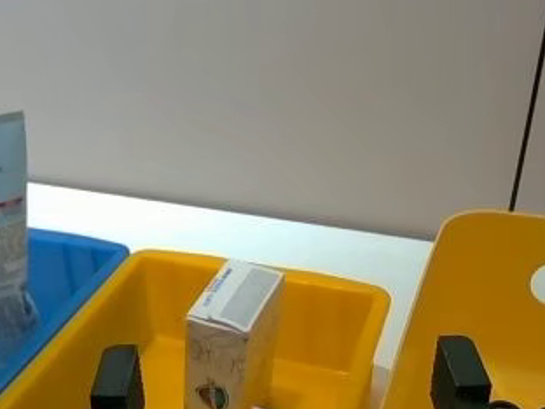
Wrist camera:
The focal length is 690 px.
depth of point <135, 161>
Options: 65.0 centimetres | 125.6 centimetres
65.0 centimetres

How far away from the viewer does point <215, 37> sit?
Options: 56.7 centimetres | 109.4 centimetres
56.7 centimetres

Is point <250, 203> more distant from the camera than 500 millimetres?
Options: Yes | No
Yes

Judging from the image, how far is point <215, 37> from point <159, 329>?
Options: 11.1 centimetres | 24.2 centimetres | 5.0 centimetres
24.2 centimetres

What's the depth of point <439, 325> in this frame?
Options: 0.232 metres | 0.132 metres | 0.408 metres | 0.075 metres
0.408 metres

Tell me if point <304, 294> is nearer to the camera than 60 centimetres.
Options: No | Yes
Yes

